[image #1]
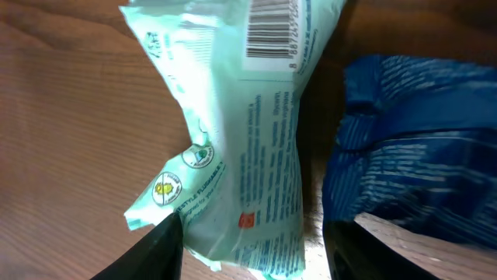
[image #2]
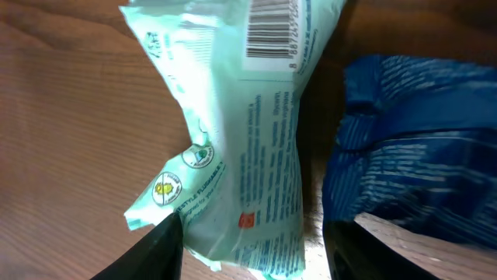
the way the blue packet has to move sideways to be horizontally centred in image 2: left.
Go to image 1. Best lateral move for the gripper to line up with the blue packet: right.
